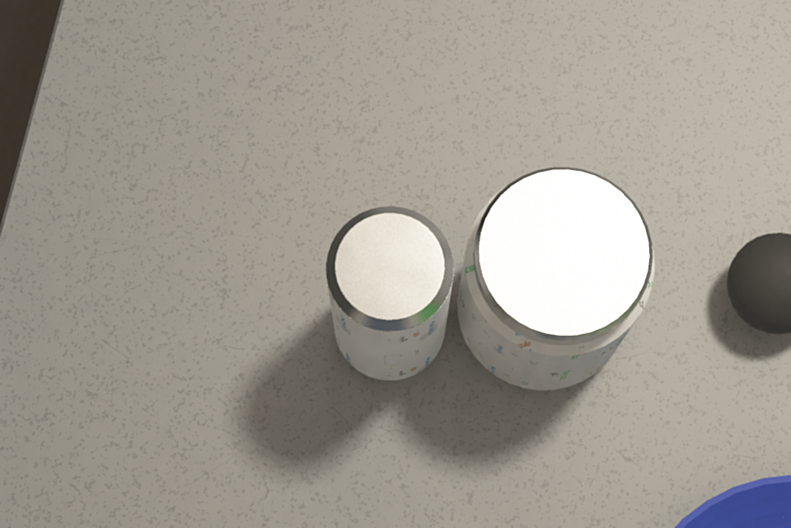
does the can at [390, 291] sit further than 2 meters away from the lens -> Nope.
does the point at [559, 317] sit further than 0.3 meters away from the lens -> Yep.
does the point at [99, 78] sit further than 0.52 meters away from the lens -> Yep.
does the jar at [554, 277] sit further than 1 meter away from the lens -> Nope.
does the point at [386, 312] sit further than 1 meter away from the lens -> Nope.
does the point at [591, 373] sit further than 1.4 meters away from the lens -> Nope.
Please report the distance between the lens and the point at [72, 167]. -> 0.906 meters.
